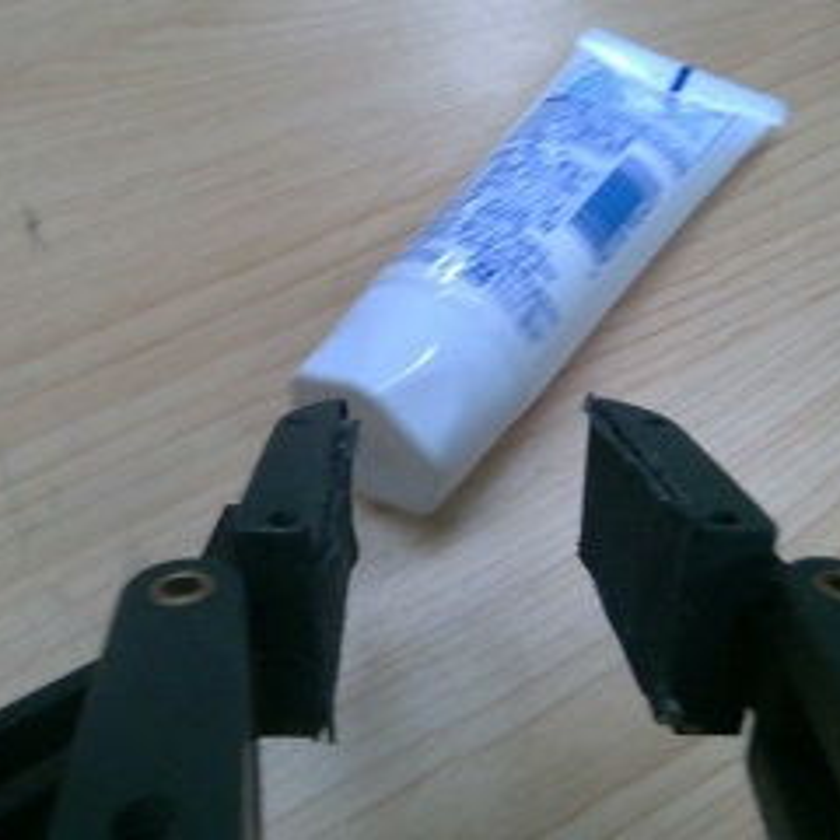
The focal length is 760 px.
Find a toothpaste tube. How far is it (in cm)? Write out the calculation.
Location: (544, 246)
Opposite edges: (455, 196), (596, 321)
Size in pixels = sqrt((596 - 455)^2 + (321 - 196)^2) = 188 px
True size ≈ 3.9 cm
Depth = focal length * true size / size in pixels = 760 * 3.9 / 188 = 15.8 cm
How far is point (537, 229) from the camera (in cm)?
15.0
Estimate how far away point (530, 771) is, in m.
0.135
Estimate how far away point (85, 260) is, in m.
0.195
